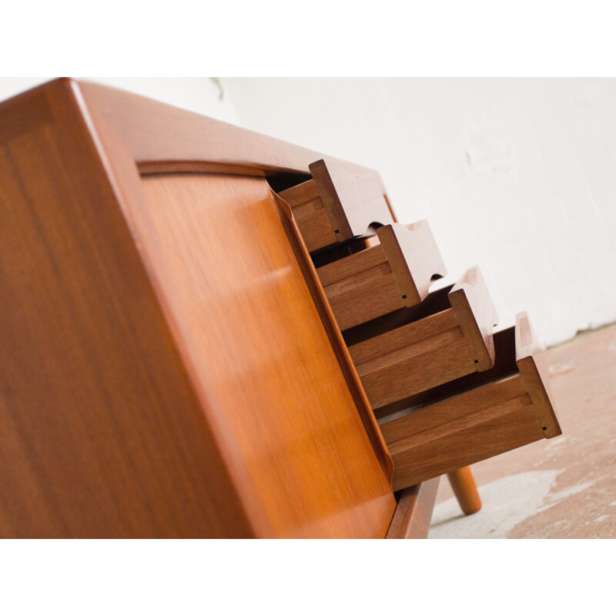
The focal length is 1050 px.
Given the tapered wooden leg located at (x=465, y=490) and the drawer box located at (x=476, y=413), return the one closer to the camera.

the drawer box

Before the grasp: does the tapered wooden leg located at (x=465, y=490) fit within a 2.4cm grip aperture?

no

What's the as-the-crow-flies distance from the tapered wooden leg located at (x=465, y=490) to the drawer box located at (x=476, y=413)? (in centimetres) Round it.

64cm

